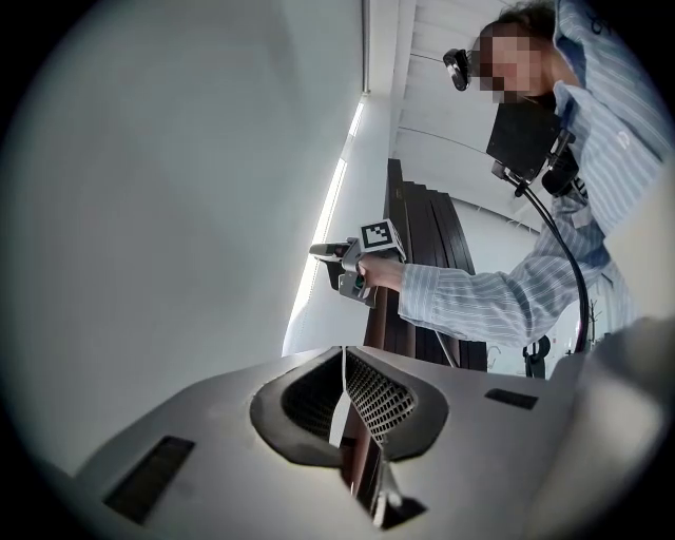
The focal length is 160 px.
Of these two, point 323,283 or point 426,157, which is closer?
point 323,283

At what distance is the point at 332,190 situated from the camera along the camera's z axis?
51.6 cm

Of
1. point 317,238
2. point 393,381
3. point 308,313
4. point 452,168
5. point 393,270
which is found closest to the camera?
point 393,381

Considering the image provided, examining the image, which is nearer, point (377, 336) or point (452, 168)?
point (377, 336)

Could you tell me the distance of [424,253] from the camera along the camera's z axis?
1.967ft

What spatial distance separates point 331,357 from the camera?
91mm

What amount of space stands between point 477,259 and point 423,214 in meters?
1.609

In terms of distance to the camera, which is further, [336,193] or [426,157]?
[426,157]

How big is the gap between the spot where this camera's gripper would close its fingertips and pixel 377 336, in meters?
0.338

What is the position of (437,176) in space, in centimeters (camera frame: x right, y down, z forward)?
(119.7, -116.0, 165.1)

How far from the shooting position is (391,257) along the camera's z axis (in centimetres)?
28.7

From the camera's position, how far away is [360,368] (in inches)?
3.42

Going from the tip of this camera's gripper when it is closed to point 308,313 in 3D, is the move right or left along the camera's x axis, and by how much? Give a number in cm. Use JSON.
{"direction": "left", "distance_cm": 8.9}

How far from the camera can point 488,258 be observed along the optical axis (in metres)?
1.600

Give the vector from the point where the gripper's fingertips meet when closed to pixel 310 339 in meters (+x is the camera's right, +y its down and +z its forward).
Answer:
(-0.082, 0.115, 0.253)

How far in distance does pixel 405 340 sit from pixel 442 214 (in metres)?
0.605

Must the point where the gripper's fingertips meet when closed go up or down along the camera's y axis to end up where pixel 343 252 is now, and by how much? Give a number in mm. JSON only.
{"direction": "up", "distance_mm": 87}

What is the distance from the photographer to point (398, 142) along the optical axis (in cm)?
144.9

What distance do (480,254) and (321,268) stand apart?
7.124 ft

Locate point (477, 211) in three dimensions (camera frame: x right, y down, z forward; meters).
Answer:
(1.920, -0.820, 1.777)

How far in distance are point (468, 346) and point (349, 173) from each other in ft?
2.524

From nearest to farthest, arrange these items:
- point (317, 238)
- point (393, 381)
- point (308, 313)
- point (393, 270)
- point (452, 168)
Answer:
point (393, 381) < point (393, 270) < point (308, 313) < point (317, 238) < point (452, 168)

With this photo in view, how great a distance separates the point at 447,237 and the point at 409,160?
1558mm

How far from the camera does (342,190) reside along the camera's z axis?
508 millimetres

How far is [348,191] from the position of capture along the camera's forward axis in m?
0.506

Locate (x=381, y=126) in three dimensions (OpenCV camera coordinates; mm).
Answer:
(212, -761, 663)

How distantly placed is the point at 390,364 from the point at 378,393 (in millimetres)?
18
